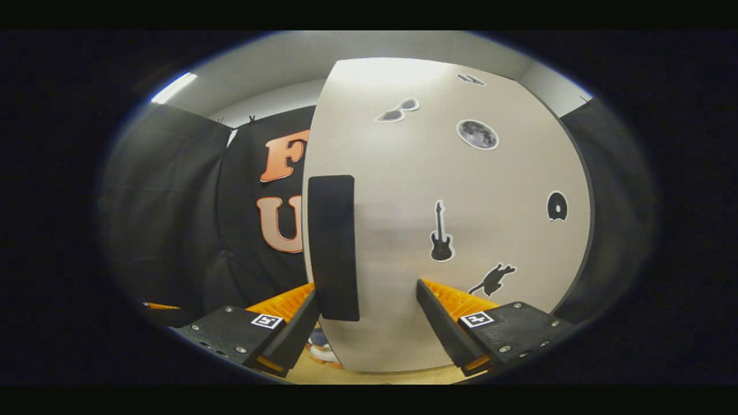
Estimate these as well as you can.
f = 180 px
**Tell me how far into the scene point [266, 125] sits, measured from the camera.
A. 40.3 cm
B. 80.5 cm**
B. 80.5 cm

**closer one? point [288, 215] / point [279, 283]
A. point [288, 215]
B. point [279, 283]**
B. point [279, 283]

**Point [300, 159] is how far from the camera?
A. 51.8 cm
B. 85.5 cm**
B. 85.5 cm

